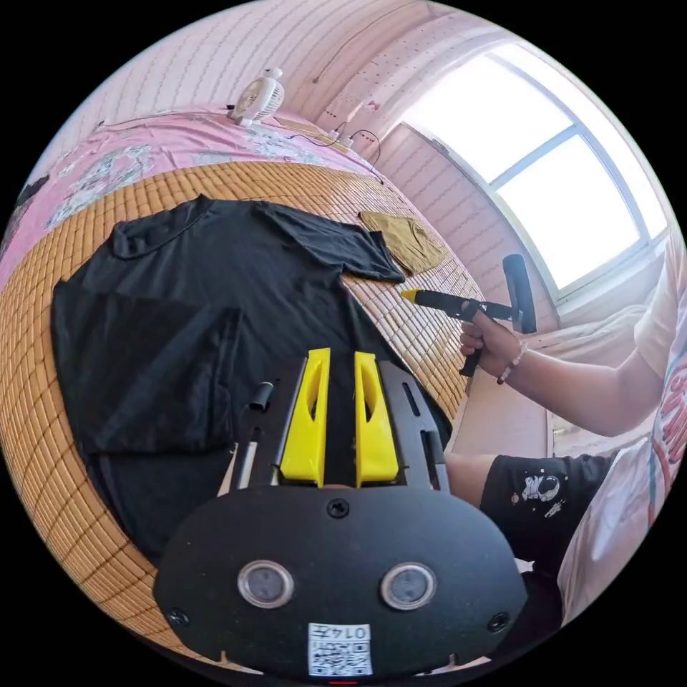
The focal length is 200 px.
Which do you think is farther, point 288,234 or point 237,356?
point 288,234

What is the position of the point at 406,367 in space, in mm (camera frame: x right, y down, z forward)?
(120, 33, 390)

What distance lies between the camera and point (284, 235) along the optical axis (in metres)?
0.343

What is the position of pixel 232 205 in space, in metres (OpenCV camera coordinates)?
(-0.230, -0.294, 0.308)

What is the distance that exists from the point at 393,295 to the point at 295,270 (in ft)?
0.780

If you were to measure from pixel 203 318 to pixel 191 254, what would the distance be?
4.89 inches

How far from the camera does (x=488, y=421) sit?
47.87 inches

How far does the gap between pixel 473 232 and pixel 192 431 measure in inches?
73.68

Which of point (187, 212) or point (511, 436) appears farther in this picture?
point (511, 436)

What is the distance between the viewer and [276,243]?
330 mm

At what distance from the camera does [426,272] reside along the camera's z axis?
2.023 ft

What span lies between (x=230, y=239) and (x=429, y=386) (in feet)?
1.598

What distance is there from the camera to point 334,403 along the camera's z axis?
27.2cm

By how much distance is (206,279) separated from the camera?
24.1cm

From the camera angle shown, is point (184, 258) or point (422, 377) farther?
point (422, 377)

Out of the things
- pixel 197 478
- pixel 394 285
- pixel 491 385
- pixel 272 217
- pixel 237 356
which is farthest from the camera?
pixel 491 385

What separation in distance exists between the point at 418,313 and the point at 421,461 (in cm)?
47.3

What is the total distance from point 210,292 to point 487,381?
6.445 feet

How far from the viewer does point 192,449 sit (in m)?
0.164

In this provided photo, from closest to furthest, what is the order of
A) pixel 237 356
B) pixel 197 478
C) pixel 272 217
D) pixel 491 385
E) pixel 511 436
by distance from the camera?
pixel 197 478
pixel 237 356
pixel 272 217
pixel 511 436
pixel 491 385

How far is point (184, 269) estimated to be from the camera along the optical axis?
226 millimetres

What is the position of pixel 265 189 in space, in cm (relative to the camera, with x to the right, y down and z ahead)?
(-19.8, -39.7, 37.9)

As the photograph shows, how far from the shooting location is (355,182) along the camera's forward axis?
66.3 cm
